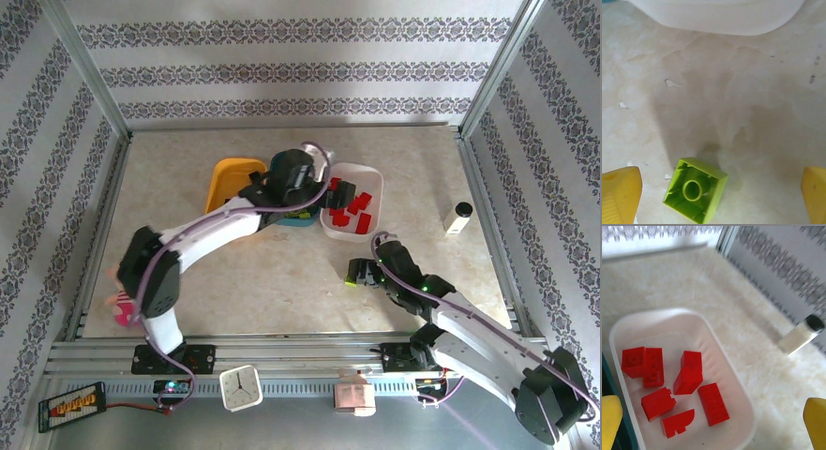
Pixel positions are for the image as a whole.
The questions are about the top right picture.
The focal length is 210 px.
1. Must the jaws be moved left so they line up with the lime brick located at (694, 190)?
yes
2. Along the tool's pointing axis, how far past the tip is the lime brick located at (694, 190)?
about 33 millimetres
